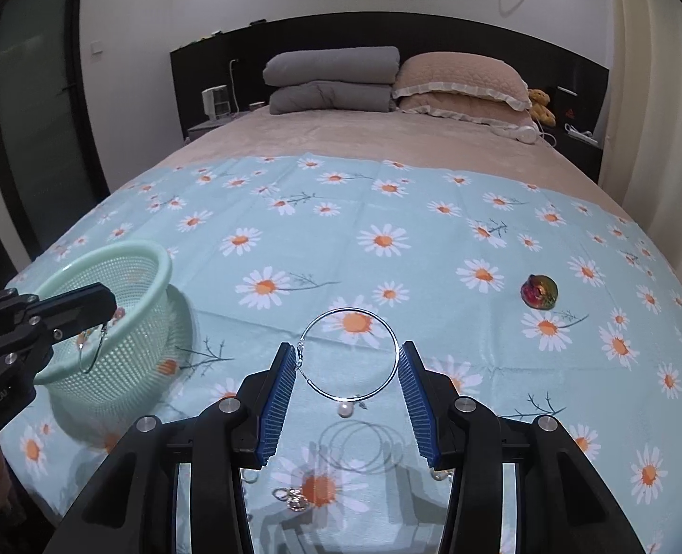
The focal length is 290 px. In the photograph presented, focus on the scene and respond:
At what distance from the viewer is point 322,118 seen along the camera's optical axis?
3.363ft

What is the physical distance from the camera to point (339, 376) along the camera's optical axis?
22.2 centimetres

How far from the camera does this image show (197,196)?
0.495 metres

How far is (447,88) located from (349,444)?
136.3cm

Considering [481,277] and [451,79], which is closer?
[481,277]

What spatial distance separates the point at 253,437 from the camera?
0.066m

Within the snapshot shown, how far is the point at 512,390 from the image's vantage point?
199 millimetres

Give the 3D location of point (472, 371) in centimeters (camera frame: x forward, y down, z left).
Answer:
(21.9, 8.0, -11.1)

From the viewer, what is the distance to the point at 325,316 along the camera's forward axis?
0.267 meters

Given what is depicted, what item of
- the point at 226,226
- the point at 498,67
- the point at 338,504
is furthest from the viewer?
the point at 498,67

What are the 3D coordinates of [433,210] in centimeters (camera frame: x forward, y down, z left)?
(41.1, -10.0, -13.8)

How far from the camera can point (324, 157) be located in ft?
1.956

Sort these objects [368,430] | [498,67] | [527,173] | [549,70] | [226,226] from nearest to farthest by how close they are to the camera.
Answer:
1. [368,430]
2. [226,226]
3. [527,173]
4. [498,67]
5. [549,70]

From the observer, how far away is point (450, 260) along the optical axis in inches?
12.85

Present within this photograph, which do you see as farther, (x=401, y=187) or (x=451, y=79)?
(x=451, y=79)

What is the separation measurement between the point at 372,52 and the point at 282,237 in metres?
1.202

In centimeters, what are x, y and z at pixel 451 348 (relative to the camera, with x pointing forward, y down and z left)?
(23.6, 6.3, -9.7)

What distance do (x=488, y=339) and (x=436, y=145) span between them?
2.119 ft

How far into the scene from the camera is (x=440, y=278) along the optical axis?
0.999 ft

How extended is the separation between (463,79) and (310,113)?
2.347ft

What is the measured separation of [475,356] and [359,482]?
0.471ft

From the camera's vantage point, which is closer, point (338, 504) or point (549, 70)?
point (338, 504)

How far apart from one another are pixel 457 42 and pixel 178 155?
4.928ft
